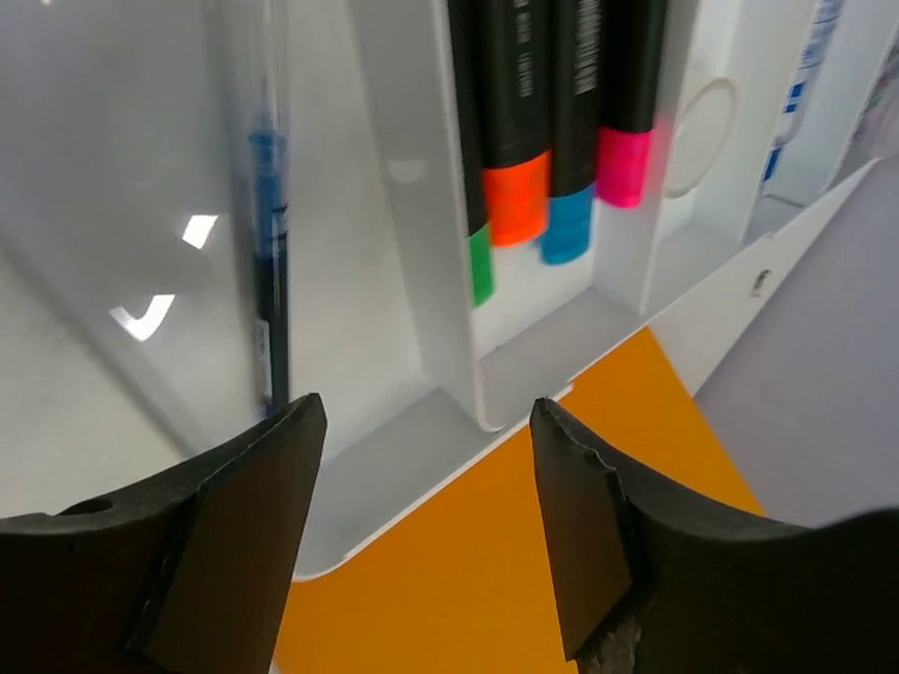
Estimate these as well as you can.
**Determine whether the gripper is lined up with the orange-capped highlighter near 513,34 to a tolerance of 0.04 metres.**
No

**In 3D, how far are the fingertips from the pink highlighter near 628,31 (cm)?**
13.4

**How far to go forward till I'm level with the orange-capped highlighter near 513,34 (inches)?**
3.2

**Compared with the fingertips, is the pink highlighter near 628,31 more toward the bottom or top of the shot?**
Top

